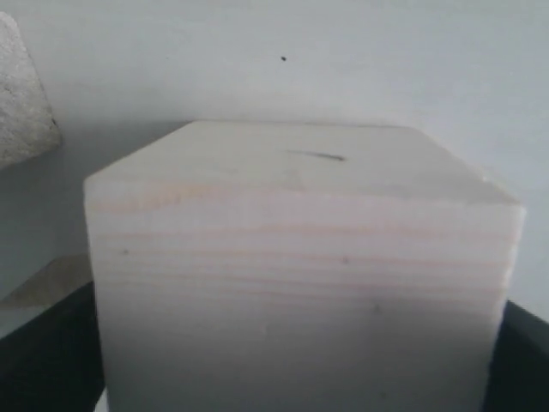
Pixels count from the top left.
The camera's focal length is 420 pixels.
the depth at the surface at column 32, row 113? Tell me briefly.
Approximately 0.155 meters.

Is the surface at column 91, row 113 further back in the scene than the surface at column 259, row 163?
Yes

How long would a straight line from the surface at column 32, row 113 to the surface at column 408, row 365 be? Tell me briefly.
About 0.148 meters, straight-line.

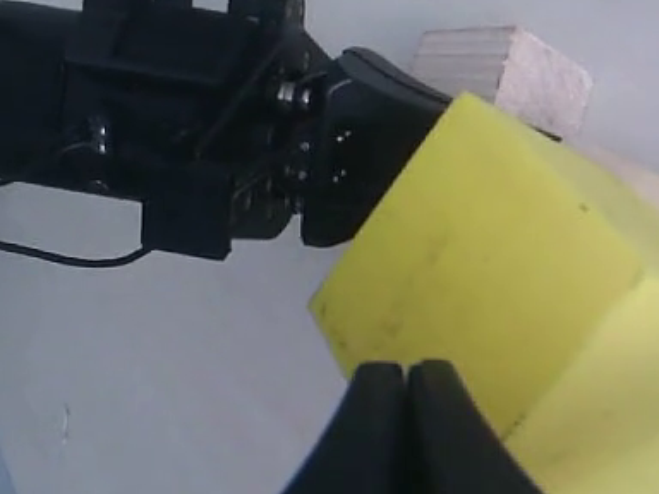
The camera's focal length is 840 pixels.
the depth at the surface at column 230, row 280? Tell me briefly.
Approximately 0.483 meters.

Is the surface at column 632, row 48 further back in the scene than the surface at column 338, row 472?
Yes

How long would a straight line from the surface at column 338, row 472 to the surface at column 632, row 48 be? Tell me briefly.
About 0.265 meters, straight-line.

